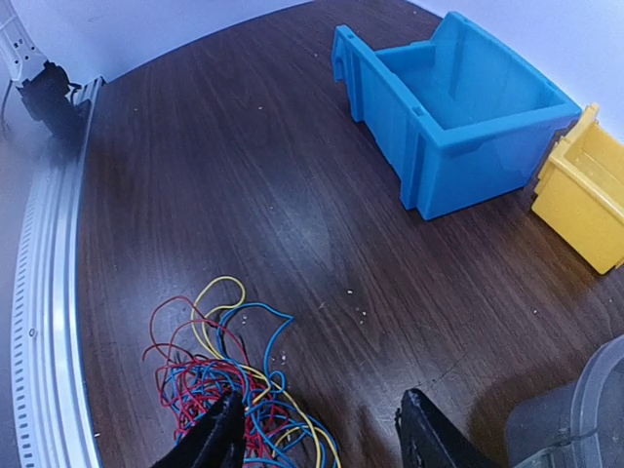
Lateral shift needed to align the end effector with the blue plastic bin at <460, 114>? Report lengths in centimetres. A rough figure will do. Use a full sentence.
Compared with the fingertips, the blue plastic bin at <460, 114> sits off to the side by 17 centimetres right.
What's the forward offset of the smaller yellow bin at <579, 190> from the fingertips along the tool axis? Report lengths in centimetres. A rough figure will do. Use a full sentence.
Ignoring sideways offset, the smaller yellow bin at <579, 190> is ahead of the fingertips along the gripper's axis by 15 centimetres.
find the forward offset of the blue plastic bin at <460, 114> from the fingertips along the approach axis
Report lengths in centimetres. A rough figure will do. Use a full sentence.
In the gripper's forward direction, the gap from the tips to the blue plastic bin at <460, 114> measures 33 centimetres.
How close are the fingertips to the grey container at <568, 428>, distance-wise? Report lengths in centimetres. A rough figure will do. Use a full sentence.
From the fingertips, the distance to the grey container at <568, 428> comes to 11 centimetres.
Sideways and up-down adjustment to point the claw at the smaller yellow bin at <579, 190>? Report lengths in centimetres. A rough figure will do. Use a full sentence.
The in-plane displacement between the gripper axis and the smaller yellow bin at <579, 190> amounts to 22 centimetres right and 3 centimetres up.
